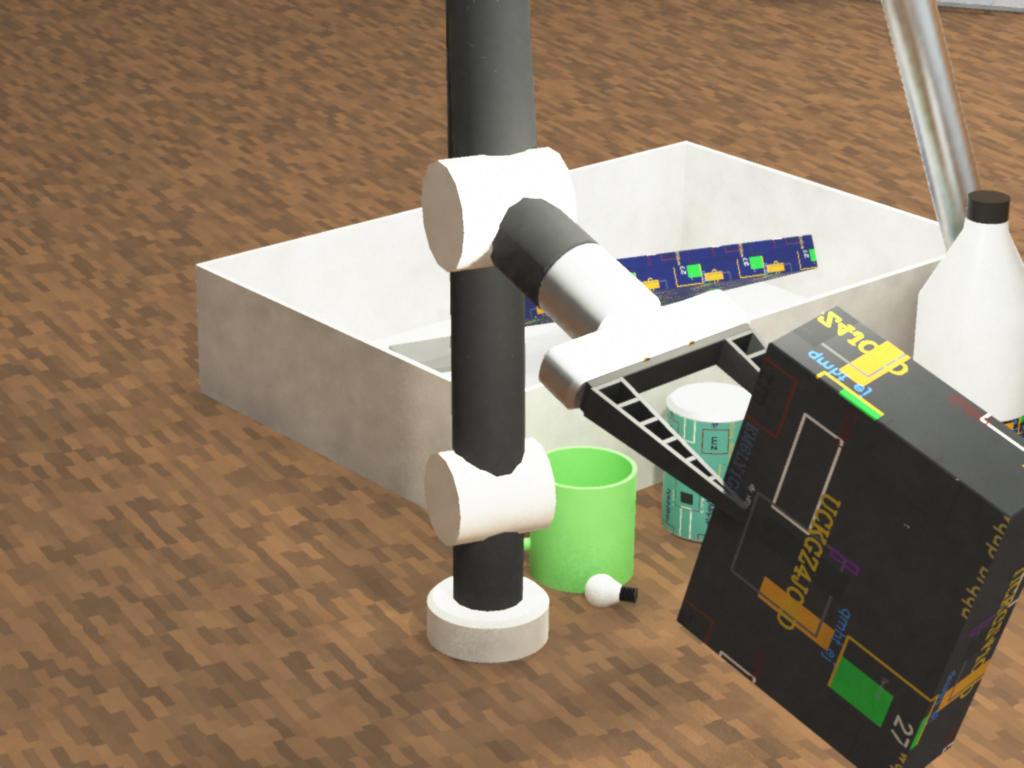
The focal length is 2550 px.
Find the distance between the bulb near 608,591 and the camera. 188cm
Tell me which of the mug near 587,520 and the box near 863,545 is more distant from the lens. the mug
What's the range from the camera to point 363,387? 208cm
